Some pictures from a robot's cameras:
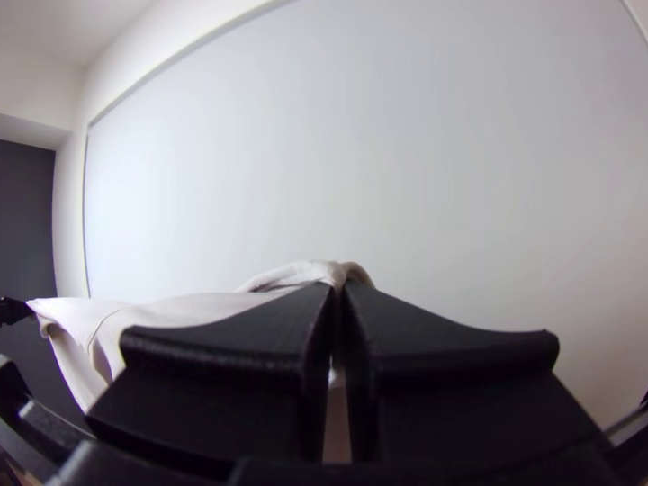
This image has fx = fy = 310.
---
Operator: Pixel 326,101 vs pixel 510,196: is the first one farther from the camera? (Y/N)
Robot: Y
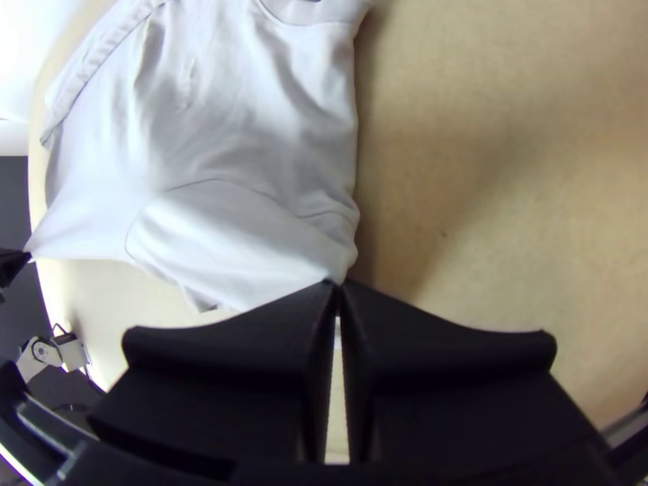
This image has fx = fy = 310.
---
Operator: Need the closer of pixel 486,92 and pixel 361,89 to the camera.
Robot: Pixel 486,92
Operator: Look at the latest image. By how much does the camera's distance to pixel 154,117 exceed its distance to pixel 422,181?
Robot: 5.6 centimetres
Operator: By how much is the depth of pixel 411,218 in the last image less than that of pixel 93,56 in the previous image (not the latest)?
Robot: 80.7 centimetres
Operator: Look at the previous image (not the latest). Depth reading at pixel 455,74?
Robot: 44.5 centimetres
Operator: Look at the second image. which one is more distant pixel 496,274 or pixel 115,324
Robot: Pixel 115,324
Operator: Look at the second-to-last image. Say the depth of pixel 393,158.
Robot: 49.8 centimetres
